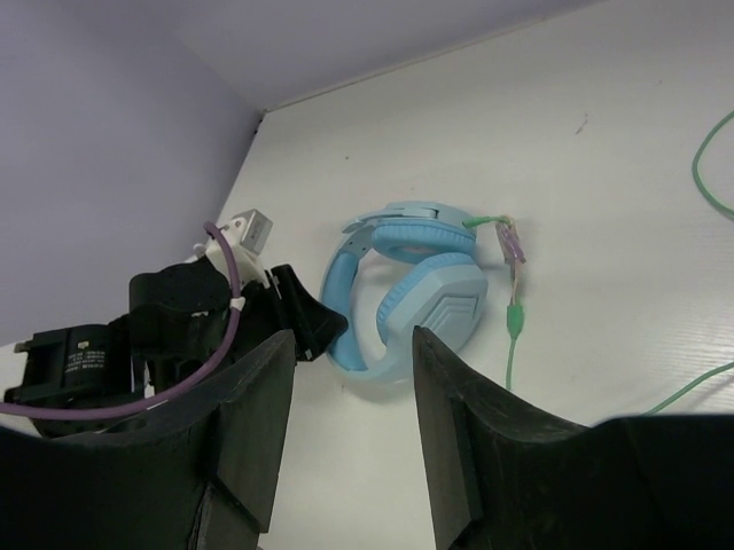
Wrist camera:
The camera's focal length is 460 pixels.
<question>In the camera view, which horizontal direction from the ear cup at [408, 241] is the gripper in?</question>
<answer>left</answer>
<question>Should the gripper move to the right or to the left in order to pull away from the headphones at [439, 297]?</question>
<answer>left</answer>
